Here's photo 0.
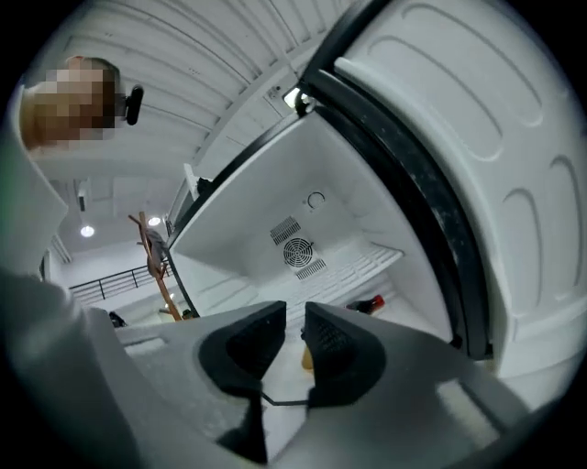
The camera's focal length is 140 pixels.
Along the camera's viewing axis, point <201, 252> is 30.3 cm out.
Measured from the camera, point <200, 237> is 26.9 cm away.
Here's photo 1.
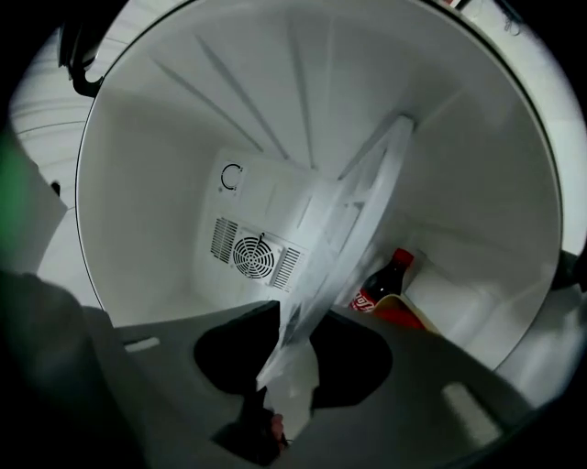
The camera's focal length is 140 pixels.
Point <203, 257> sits 27.3 cm from the camera.
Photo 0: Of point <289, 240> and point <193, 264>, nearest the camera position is point <193, 264>.
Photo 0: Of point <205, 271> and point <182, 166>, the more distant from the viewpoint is point <182, 166>.
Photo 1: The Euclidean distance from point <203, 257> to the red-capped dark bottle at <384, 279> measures 35.3 cm.
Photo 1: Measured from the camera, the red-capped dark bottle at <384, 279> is 18.3 cm away.
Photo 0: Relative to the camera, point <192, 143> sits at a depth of 137.7 cm.
